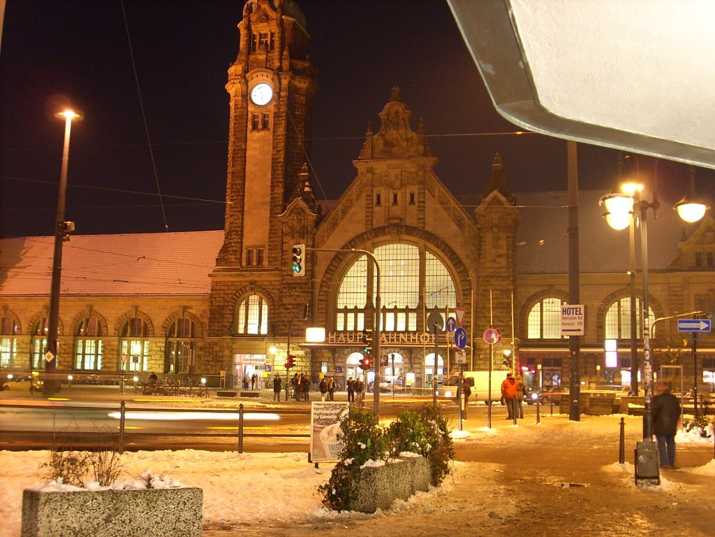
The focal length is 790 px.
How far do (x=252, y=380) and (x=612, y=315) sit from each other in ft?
87.2

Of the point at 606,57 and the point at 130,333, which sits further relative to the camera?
the point at 130,333

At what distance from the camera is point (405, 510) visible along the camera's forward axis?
10875 mm

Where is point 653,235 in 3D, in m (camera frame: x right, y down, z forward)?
(22.29, -2.45, 59.69)

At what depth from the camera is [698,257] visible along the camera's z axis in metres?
56.3

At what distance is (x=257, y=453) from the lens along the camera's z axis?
1667 centimetres

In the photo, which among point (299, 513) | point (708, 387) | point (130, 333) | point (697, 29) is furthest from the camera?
point (130, 333)

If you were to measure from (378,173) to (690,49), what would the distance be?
56306 millimetres

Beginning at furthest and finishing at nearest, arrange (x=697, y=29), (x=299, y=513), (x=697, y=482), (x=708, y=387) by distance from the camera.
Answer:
(x=708, y=387), (x=697, y=482), (x=299, y=513), (x=697, y=29)

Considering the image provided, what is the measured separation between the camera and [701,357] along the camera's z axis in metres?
54.8

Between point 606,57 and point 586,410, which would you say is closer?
point 606,57

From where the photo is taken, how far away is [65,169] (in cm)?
3459

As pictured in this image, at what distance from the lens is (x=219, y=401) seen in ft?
138

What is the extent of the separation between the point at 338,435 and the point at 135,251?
211 ft

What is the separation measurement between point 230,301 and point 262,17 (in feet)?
72.9

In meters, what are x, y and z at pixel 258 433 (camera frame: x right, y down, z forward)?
(-2.79, 4.61, 22.20)

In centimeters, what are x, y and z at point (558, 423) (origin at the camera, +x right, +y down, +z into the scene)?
(636, 490, 2509)

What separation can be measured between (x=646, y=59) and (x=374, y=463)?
8.88m

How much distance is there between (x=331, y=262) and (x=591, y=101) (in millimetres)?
56049

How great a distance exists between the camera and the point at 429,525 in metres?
9.96

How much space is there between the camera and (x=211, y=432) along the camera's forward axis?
21766mm

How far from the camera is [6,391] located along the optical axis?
3897 cm

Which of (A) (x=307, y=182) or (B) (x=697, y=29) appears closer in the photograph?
(B) (x=697, y=29)
